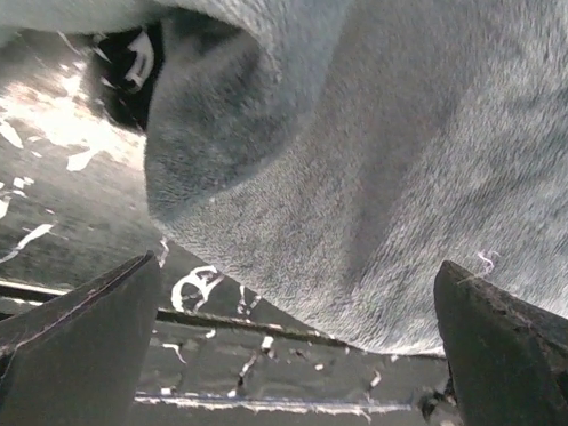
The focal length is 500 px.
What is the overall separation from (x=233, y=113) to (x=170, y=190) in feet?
0.13

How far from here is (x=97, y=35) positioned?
22.3 centimetres

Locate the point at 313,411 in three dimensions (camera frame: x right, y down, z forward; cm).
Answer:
(2.8, 18.6, 46.8)

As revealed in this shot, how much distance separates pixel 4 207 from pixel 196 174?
0.13 metres

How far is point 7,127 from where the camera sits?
228 millimetres

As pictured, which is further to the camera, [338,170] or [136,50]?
[136,50]

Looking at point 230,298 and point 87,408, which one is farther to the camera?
point 230,298

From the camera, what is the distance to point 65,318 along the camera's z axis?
0.09 metres

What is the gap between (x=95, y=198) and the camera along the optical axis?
0.27 meters

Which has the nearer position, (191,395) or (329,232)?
(329,232)

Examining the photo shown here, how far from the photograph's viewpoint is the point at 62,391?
91 mm

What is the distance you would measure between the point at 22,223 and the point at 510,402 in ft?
0.79

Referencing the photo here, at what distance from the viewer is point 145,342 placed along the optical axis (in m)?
0.14

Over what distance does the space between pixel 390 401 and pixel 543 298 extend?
385mm

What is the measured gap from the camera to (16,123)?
9.03 inches

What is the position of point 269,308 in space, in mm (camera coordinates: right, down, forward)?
(-11, 72, 374)

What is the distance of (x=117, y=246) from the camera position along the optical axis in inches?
11.26

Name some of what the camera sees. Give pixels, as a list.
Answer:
- grey plush [534,125]
